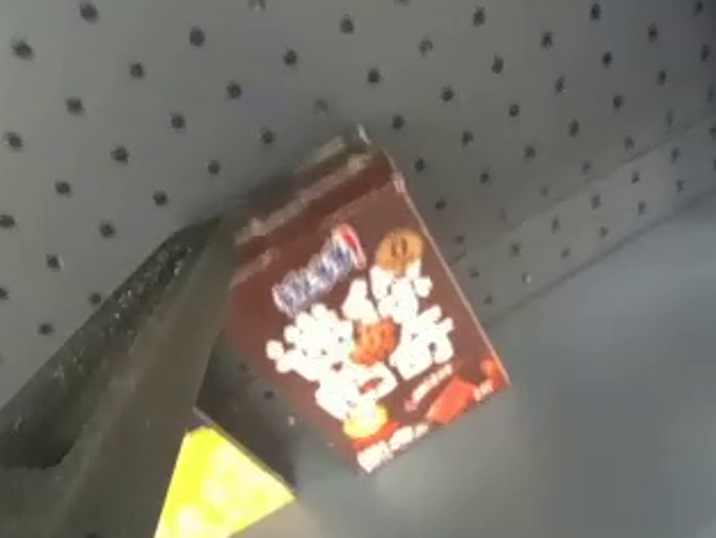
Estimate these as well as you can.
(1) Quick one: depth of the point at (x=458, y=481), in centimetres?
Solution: I'd estimate 36.3 cm.
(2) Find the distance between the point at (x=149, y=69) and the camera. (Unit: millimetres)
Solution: The point at (x=149, y=69) sits about 289 mm away.
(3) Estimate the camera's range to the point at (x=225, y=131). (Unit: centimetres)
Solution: The point at (x=225, y=131) sits about 31.2 cm away.
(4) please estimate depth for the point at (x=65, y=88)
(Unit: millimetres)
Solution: Roughly 284 mm from the viewpoint.
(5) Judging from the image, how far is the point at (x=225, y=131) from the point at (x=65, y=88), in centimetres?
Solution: That's roughly 5.8 cm.
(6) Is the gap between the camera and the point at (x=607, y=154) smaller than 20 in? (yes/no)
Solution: Yes
